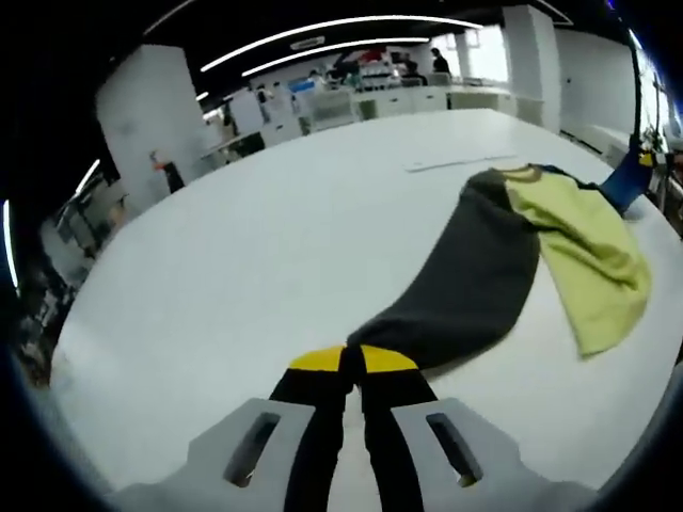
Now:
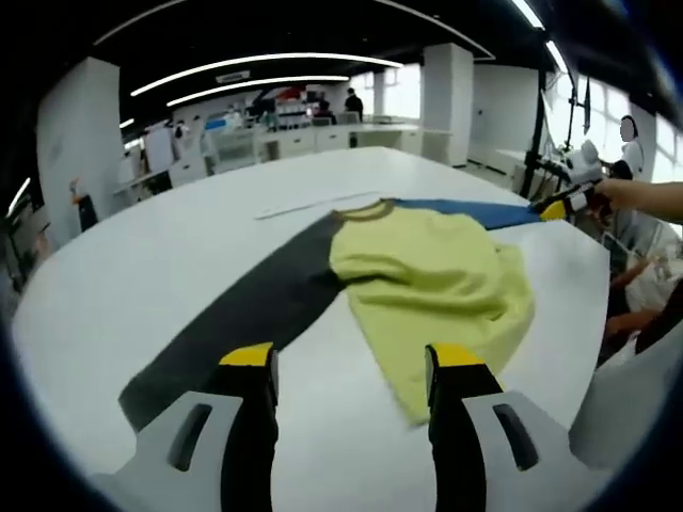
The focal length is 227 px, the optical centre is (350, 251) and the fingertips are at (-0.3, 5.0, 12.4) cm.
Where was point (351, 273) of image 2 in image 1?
[540, 224]
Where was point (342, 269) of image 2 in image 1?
[532, 220]
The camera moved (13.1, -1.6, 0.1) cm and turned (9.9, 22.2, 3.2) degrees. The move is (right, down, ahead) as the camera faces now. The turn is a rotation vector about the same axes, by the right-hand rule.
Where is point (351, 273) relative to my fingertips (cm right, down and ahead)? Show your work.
Match in image 1: (540, 224)
Lens distortion: too large to triangulate
Depth ≈ 27.2 cm
Right of the camera = (x − centre x) × depth ÷ focal length = (351 − 350) × 27.2 ÷ 227 = 0.1 cm
Down from the camera = (y − centre y) × depth ÷ focal length = (273 − 251) × 27.2 ÷ 227 = 2.6 cm
From the fingertips = (right, down, depth) − fingertips = (0.1, 2.6, 27.2) − (-0.3, 5.0, 12.4) = (0.4, -2.4, 14.8) cm
Between the fingers? no
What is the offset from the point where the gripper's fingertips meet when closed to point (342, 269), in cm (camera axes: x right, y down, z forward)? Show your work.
Match in image 1: (532, 220)
Lens distortion: too large to triangulate
Depth ≈ 28.3 cm
Right of the camera = (x − centre x) × depth ÷ focal length = (342 − 350) × 28.3 ÷ 227 = -1.0 cm
Down from the camera = (y − centre y) × depth ÷ focal length = (269 − 251) × 28.3 ÷ 227 = 2.2 cm
From the fingertips = (right, down, depth) − fingertips = (-1.0, 2.2, 28.3) − (-0.3, 5.0, 12.4) = (-0.7, -2.8, 15.9) cm
Between the fingers? no
